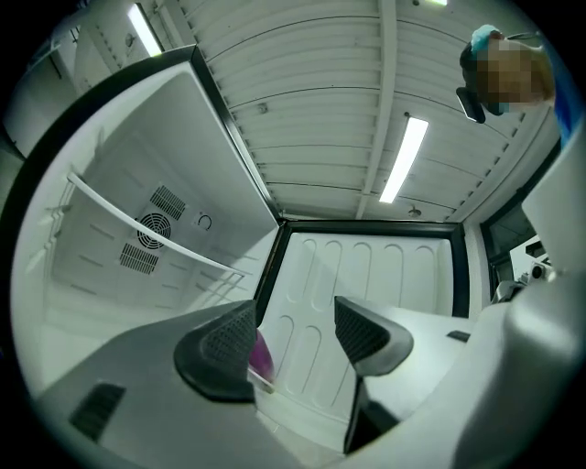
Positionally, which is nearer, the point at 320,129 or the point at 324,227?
the point at 324,227

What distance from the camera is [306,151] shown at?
6.154 feet

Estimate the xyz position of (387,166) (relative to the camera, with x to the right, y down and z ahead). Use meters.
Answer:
(1.313, -0.934, 1.631)

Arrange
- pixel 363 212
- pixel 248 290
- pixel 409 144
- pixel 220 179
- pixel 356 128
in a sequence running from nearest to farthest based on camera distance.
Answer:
pixel 220 179 → pixel 248 290 → pixel 409 144 → pixel 356 128 → pixel 363 212

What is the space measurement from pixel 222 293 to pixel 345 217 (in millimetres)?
3089

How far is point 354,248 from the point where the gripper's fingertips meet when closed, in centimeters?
19.9

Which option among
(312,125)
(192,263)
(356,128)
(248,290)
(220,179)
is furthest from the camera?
(312,125)

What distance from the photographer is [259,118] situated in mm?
1542

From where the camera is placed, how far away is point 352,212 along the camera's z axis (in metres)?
2.80

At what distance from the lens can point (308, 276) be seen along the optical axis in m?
0.29

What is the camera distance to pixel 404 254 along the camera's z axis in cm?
21.6

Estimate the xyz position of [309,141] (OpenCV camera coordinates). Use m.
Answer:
(0.201, -1.259, 1.712)

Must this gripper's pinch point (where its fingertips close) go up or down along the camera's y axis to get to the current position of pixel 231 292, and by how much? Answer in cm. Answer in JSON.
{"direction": "down", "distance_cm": 10.1}

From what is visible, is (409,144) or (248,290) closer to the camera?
(248,290)

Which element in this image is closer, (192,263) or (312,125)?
(192,263)

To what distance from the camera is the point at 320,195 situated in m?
2.66

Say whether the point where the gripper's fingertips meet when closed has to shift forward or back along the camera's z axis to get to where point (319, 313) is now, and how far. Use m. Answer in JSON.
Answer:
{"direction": "forward", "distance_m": 0.134}

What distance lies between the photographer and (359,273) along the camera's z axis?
9.61 inches

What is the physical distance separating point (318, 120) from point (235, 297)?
76.01 inches

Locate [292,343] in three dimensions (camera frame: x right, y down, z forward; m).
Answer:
(-0.004, 0.223, 0.234)

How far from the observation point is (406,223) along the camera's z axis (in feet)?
0.76

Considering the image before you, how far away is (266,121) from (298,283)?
208.6cm

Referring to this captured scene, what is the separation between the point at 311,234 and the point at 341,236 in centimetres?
7.4

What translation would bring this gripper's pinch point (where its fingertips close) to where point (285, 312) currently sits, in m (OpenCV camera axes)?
(-0.028, 0.119, 0.163)

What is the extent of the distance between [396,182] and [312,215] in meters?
2.14

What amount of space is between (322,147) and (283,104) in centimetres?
75.4

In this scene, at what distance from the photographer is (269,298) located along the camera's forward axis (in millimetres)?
295
